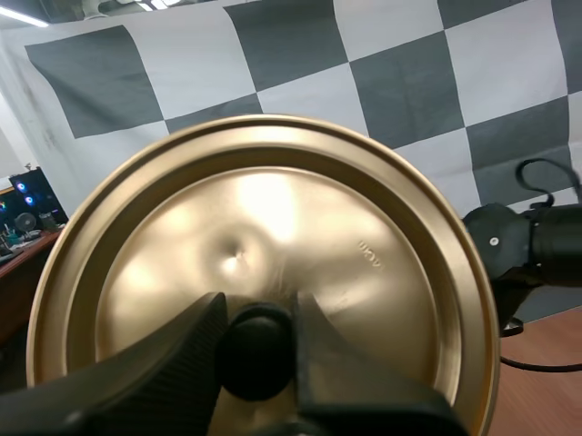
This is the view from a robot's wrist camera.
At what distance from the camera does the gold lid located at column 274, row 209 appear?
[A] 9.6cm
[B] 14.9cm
B
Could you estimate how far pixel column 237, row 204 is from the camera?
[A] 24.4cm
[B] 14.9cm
B
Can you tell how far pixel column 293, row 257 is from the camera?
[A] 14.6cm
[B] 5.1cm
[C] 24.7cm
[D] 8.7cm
A
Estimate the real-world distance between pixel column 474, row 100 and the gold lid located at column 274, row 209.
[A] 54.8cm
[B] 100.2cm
A
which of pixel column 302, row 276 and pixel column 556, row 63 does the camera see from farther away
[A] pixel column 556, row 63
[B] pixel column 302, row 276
A
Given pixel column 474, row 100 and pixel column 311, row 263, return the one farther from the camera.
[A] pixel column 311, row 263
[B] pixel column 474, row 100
B
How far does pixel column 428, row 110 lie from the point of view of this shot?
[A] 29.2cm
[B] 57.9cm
B
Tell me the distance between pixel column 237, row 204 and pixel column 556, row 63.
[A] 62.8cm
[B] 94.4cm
A
